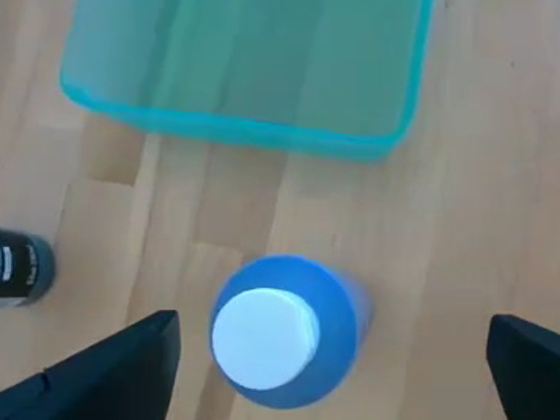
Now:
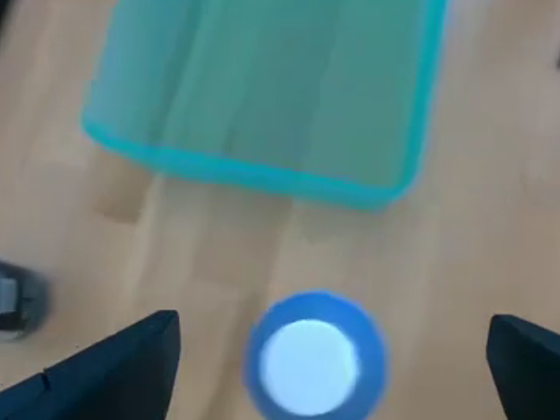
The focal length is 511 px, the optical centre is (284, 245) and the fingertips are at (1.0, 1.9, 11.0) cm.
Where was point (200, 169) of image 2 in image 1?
[191, 128]
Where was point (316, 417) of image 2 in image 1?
[276, 390]
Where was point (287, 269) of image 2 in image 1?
[285, 225]
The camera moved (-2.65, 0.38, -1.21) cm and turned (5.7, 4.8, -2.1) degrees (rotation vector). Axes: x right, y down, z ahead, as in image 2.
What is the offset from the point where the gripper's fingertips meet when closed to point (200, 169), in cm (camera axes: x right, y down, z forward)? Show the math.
Same point in image 1: (191, 128)
Lens distortion: small
Corrected for the turn = (191, 128) rotated by (-5.7, -4.8, 2.1) degrees = (152, 175)
Parallax in x = 152 − 200 = -48 px
Pixels from centre = 152 − 284 = -132 px
Depth = (focal length × move right − pixels from centre × move ahead) ÷ parallax = (511 × (-2.65) − (-132) × (-1.21)) ÷ (-48) = (-1354.15 − 159.72) ÷ (-48) = -1513.87 ÷ (-48) = 31.5 cm
Right of the camera = (x − centre x) × depth ÷ focal length = (200 − 284) × 31.5 ÷ 511 = -5.2 cm
Down from the camera = (y − centre y) × depth ÷ focal length = (169 − 245) × 31.5 ÷ 511 = -4.7 cm
From the fingertips = (right, down, depth) − fingertips = (-5.2, -4.7, 31.5) − (1.0, 1.9, 11.0) = (-6.2, -6.6, 20.5) cm
Between the fingers? no
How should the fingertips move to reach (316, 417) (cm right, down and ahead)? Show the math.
Same point in image 1: (276, 390)
Lens distortion: small
Corrected for the turn = (276, 390) rotated by (-5.7, -4.8, 2.1) degrees = (225, 446)
Parallax in x = 225 − 316 = -91 px
Pixels from centre = 225 − 284 = -59 px
Depth = (focal length × move right − pixels from centre × move ahead) ÷ parallax = (511 × (-2.65) − (-59) × (-1.21)) ÷ (-91) = (-1354.15 − 71.39) ÷ (-91) = -1425.54 ÷ (-91) = 15.7 cm
Right of the camera = (x − centre x) × depth ÷ focal length = (316 − 284) × 15.7 ÷ 511 = 1.0 cm
Down from the camera = (y − centre y) × depth ÷ focal length = (417 − 245) × 15.7 ÷ 511 = 5.3 cm
From the fingertips = (right, down, depth) − fingertips = (1.0, 5.3, 15.7) − (1.0, 1.9, 11.0) = (0.0, 3.4, 4.7) cm
Between the fingers? no
